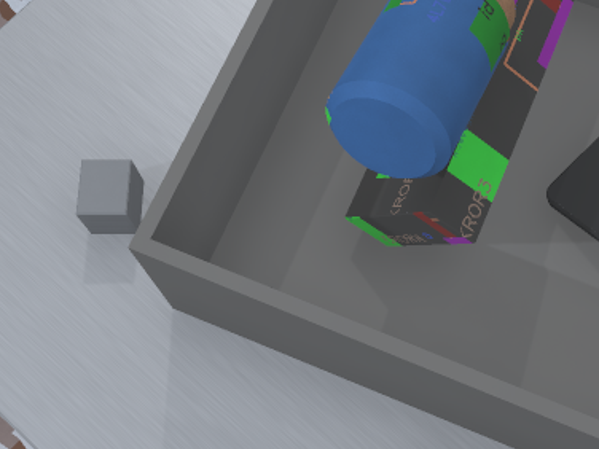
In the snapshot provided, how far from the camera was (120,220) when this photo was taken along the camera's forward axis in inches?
27.40

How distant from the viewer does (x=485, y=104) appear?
632 mm

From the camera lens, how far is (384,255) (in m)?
0.70

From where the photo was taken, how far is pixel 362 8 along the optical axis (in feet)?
2.48

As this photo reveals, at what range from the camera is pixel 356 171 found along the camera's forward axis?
71.8cm

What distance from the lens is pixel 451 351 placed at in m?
0.68

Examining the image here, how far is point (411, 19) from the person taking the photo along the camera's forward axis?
1.898 ft

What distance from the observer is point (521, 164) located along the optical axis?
2.328 ft

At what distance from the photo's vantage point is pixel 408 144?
570 mm
